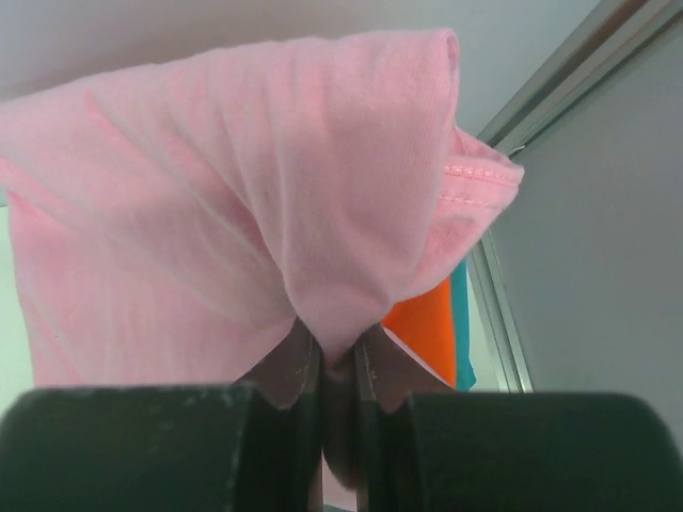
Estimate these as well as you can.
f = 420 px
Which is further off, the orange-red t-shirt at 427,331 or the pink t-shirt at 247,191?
orange-red t-shirt

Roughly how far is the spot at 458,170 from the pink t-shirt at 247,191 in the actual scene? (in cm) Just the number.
6.6

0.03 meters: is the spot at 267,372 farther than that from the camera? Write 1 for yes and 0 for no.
1

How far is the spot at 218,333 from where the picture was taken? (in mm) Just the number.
171

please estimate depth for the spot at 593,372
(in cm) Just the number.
31.2

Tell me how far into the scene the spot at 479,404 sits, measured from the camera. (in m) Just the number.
0.033

